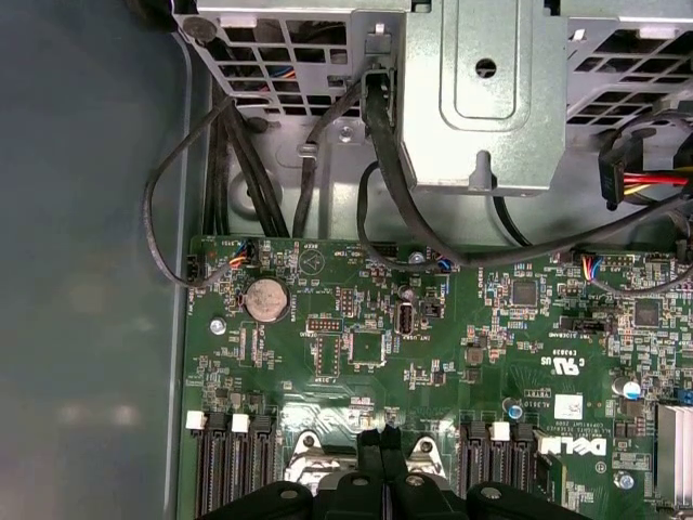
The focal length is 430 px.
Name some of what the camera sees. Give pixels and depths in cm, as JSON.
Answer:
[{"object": "drive cage", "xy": [487, 98], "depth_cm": 12.5}]

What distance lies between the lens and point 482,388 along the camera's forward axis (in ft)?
0.664

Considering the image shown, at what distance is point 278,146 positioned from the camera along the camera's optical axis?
228 millimetres

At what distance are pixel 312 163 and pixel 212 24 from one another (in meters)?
0.091

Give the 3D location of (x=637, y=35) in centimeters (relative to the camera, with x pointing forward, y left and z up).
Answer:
(13.4, -9.2, 7.3)

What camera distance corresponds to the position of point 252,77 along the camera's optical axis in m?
0.176

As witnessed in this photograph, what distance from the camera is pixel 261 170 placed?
0.216m

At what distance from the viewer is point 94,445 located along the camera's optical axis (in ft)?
0.471

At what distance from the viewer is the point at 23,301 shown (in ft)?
0.369

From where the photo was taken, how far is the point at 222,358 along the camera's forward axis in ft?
0.678

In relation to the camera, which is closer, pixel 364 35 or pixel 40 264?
pixel 40 264

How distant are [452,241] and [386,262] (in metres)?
0.040

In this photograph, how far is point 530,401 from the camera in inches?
7.93

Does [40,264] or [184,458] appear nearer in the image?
[40,264]

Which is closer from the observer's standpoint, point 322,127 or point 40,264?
point 40,264

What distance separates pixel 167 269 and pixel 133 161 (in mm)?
44

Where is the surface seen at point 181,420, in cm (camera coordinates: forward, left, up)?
(20.5, 7.8, -7.4)

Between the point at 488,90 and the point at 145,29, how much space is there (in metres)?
0.133
